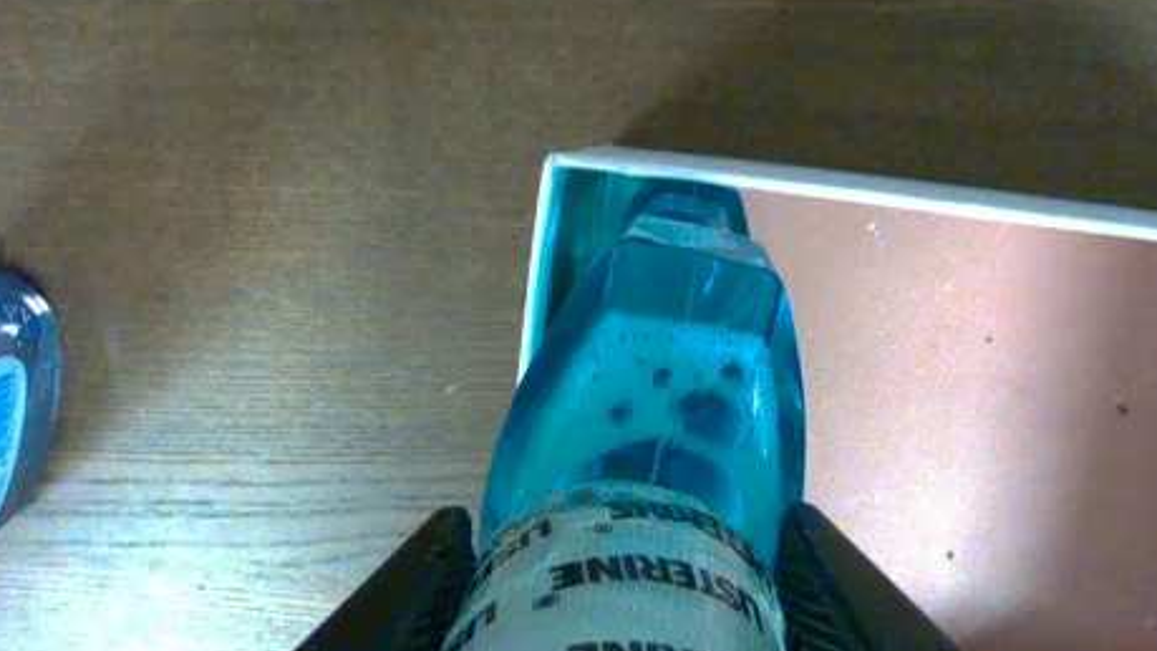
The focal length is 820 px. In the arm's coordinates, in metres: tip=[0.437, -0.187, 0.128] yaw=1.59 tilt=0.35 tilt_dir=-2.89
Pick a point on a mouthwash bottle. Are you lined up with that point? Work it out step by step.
Mouthwash bottle: pixel (618, 619)
Spot straight below the gripper: (672, 324)
Offset right in the picture ≈ 0.001 m
Offset up in the picture ≈ 0.006 m (as if seen from straight overhead; perspective puts the point's pixel below the landing spot)
Picture right, in the arm's axes = (cos(yaw), sin(yaw)) = (cos(1.59), sin(1.59)) = (-0.019, 1.000)
Picture up, in the arm's axes = (-sin(yaw), cos(yaw)) = (-1.000, -0.019)
Move = offset right * picture right + offset up * picture up = 0.001 * (-0.019, 1.000) + 0.006 * (-1.000, -0.019) = (-0.006, 0.001) m
Target = tip + move = (0.437, -0.187) + (-0.006, 0.001) = (0.431, -0.186) m
Length of the move = sqrt((-0.006)^2 + 0.001^2) = 0.006 m
Lined up (within 0.02 m)? 0.006 < 0.02, so yes
